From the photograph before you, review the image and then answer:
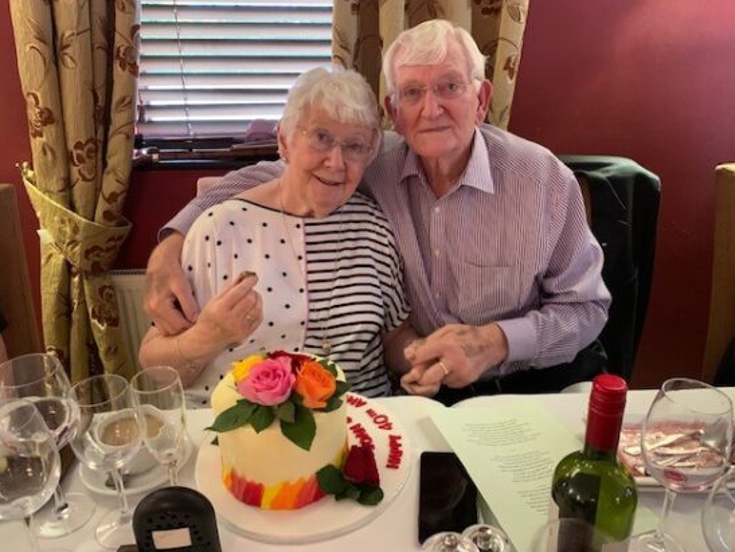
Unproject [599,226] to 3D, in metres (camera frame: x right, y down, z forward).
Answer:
(0.63, -0.13, 1.78)

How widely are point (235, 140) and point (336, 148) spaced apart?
0.84 m

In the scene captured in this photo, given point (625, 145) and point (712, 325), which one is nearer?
point (712, 325)

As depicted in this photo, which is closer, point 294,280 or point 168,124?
point 294,280

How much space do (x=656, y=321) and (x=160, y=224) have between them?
1817 millimetres

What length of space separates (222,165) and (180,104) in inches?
11.0

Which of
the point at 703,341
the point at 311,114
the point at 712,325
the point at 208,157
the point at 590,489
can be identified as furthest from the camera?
the point at 703,341

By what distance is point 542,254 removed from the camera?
1.55 metres

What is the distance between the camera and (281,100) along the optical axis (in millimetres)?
2213

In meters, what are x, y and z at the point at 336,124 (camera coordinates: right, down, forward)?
(-0.07, -0.33, 1.45)

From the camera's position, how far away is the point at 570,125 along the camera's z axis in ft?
7.10

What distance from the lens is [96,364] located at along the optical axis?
2180 millimetres

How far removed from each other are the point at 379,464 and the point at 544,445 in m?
0.27

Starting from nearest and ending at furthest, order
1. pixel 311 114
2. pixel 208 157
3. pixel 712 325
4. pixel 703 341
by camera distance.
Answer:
pixel 311 114
pixel 712 325
pixel 208 157
pixel 703 341

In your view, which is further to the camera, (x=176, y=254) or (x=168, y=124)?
(x=168, y=124)

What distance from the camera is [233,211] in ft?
5.00

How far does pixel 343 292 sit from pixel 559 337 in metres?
0.51

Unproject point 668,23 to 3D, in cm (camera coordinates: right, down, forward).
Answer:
(96, -80, 208)

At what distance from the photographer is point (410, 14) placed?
1.91 meters

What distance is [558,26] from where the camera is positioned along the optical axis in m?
2.04

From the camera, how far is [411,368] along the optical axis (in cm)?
145

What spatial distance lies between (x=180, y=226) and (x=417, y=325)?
62 centimetres

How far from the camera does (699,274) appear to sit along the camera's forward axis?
240 centimetres
